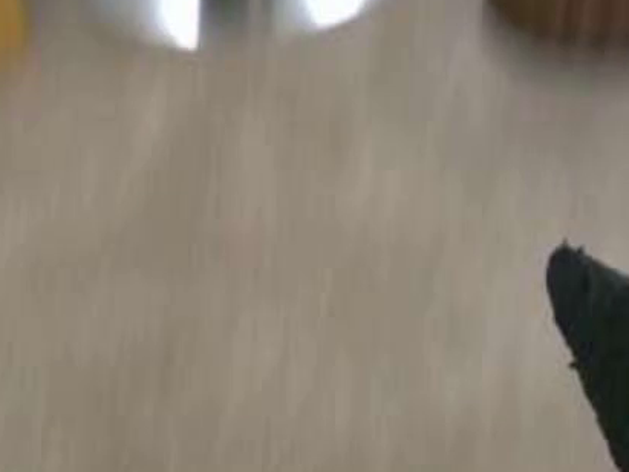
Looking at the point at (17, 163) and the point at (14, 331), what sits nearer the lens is the point at (14, 331).
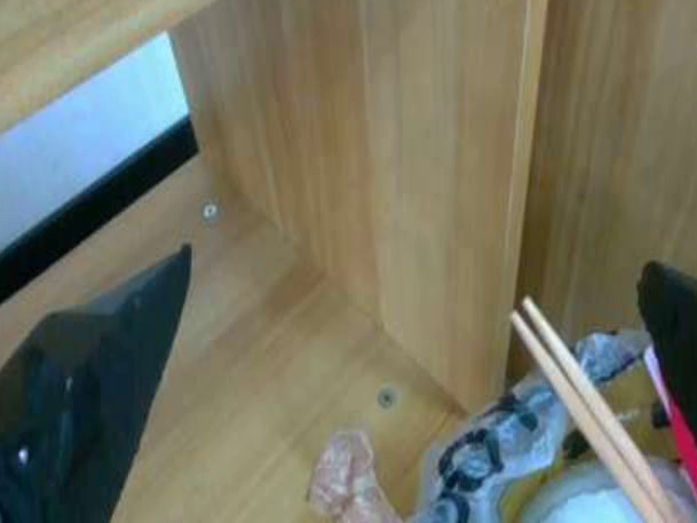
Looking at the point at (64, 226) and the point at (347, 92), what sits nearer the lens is the point at (347, 92).
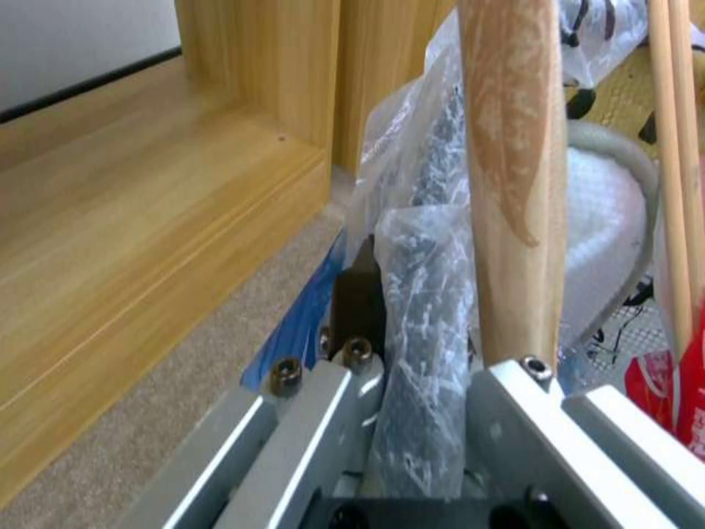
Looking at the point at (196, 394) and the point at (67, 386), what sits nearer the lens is the point at (67, 386).
